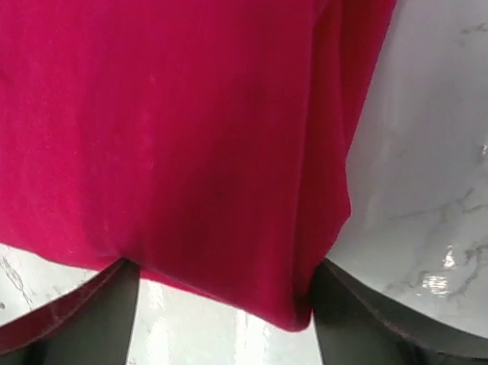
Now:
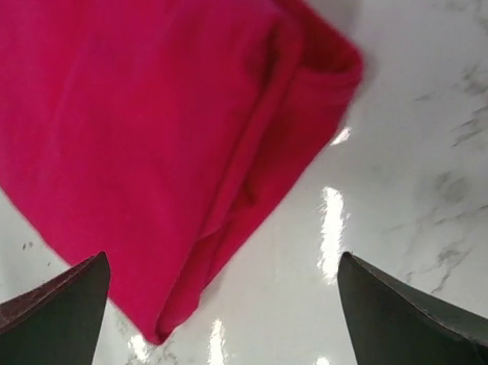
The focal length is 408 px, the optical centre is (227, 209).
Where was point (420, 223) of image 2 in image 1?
[447, 209]
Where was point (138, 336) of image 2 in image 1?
hidden
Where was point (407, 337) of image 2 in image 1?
on the gripper
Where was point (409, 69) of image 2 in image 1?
out of view
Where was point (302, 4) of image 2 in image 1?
out of view
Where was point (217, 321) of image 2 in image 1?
[163, 321]
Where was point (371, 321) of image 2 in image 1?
on the gripper
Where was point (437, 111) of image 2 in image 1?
out of view
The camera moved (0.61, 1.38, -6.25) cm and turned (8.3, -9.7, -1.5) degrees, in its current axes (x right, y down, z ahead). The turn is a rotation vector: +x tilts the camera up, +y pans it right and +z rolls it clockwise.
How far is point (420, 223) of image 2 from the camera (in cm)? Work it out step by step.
Match in image 1: (447, 209)
Lens distortion: small
Without the rotation = (447, 209) rotated by (-8.3, 9.7, 1.5) degrees = (549, 280)
Shift in x = 549 - 420 = 129 px
Pixels from centre = 549 - 227 = 322 px
Depth = (focal length · move right - pixels from centre · move ahead) / shift = (408 · 0.61 - 322 · (-6.25)) / 129 = (248.88 - (-2012.5)) / 129 = 2261.38 / 129 = 17.5 cm
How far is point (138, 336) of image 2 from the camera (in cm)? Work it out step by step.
Match in image 1: hidden, so can't triangulate
Depth ≈ 31.3 cm
